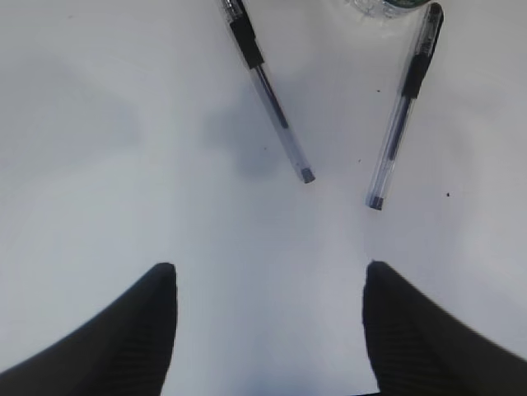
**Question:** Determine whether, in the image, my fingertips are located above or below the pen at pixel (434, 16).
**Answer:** below

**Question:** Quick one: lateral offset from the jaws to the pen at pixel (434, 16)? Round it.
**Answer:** right by 0.12 meters

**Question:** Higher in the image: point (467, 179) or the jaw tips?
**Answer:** point (467, 179)

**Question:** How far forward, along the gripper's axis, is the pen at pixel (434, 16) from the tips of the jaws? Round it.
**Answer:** 0.21 meters

